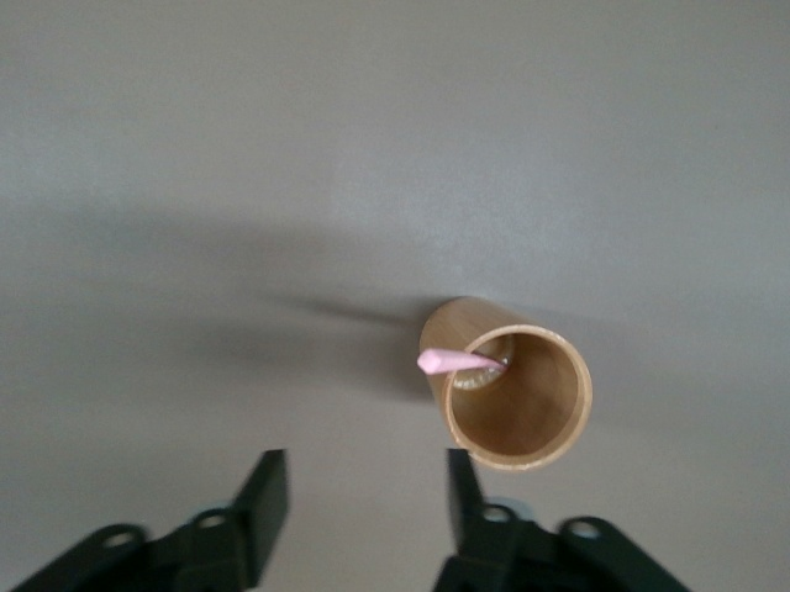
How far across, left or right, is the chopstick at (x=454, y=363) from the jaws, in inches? right 1.6 in
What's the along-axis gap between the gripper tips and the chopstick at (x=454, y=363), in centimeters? approximately 9.0 cm
